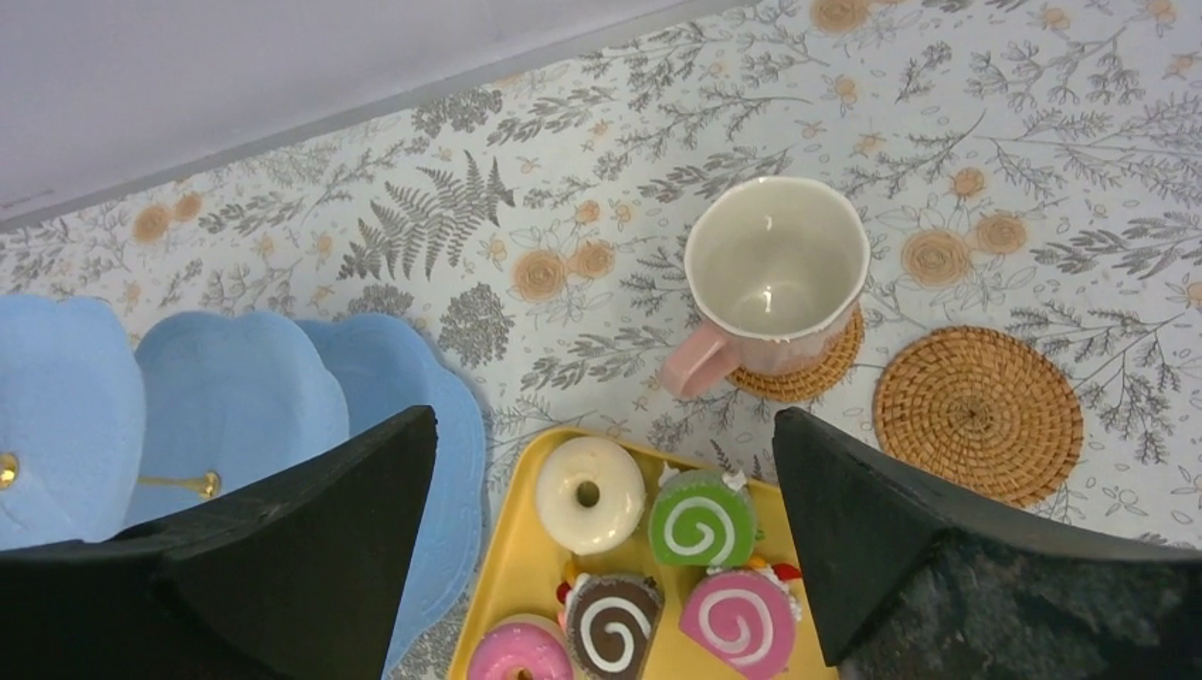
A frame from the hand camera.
> How wide is the white donut at pixel (590, 463), for grasping purposes, in m? Number only.
0.068
> Find the real distance, not the image one, between the pink donut at pixel (523, 645) and the white donut at pixel (590, 463). Report lengths in m. Number only.
0.108
> If I drew a straight line from the yellow tray at pixel (523, 560) to the pink mug at pixel (778, 254), how long would it be, in m? Number only.
0.245
